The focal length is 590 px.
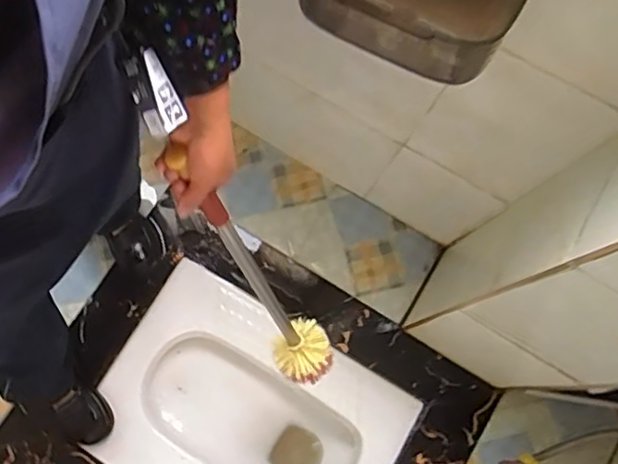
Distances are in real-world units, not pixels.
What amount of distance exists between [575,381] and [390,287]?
0.372 metres

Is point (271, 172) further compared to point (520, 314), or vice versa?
point (271, 172)

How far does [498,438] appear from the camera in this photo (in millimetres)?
1174

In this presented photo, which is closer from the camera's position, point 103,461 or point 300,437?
point 103,461

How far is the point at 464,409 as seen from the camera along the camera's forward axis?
3.916 feet

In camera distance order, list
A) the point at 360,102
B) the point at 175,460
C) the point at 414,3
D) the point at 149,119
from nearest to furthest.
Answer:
the point at 149,119
the point at 414,3
the point at 360,102
the point at 175,460

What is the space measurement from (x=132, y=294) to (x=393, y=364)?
0.529m

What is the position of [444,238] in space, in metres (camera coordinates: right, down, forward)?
(0.249, 0.013, 1.203)

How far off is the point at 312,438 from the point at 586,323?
683 millimetres

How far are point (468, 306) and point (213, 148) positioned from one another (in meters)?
0.532

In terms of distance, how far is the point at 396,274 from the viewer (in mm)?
1231

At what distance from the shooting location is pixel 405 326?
119.2cm

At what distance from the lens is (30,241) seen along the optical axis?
63.4cm

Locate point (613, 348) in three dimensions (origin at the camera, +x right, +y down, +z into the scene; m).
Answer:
(0.360, 0.143, 0.791)

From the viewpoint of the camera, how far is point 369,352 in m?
1.185

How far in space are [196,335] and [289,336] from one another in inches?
15.56

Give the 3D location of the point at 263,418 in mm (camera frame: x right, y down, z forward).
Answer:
(-106, 404, 1284)

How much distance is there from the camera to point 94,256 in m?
1.145

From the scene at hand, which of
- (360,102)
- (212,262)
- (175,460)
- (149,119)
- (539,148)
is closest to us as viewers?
(149,119)

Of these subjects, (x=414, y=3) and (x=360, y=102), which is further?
(x=360, y=102)

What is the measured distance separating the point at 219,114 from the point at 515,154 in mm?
519

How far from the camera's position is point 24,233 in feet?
2.004

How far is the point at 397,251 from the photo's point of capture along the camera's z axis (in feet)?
4.091
